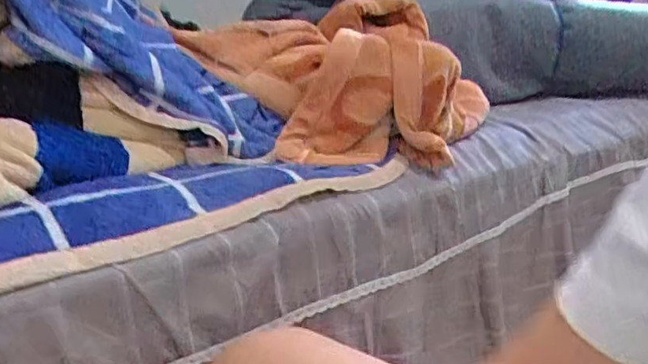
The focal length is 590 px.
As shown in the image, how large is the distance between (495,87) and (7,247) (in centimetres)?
91.4

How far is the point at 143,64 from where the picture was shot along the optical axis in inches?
28.66

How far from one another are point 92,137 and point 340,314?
34.1 centimetres

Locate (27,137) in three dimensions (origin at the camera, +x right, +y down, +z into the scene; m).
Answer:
(-0.277, -0.041, 0.561)

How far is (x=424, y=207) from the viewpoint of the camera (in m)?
0.785

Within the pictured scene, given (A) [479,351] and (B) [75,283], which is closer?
(B) [75,283]

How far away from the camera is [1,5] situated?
0.611 m

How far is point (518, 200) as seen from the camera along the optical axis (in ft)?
2.981

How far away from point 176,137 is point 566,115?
0.758 meters

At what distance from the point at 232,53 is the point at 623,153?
0.780 meters

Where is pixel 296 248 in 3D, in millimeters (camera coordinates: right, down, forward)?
(-29, 71, 635)

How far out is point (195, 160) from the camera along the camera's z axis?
2.383 ft

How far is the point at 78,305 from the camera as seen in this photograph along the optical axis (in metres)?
0.488

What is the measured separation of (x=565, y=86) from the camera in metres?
1.271

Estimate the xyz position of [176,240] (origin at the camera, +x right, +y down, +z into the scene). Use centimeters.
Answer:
(-13.8, 5.5, 56.0)

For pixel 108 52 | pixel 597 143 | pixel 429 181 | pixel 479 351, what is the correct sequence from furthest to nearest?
pixel 597 143, pixel 479 351, pixel 429 181, pixel 108 52

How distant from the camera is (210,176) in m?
0.670

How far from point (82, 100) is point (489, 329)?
0.665 meters

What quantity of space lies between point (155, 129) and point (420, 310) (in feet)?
1.361

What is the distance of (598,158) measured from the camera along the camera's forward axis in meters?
1.070

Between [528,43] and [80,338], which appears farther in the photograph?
[528,43]

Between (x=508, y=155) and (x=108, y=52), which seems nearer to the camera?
(x=108, y=52)

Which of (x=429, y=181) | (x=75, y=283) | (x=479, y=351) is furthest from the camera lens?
(x=479, y=351)
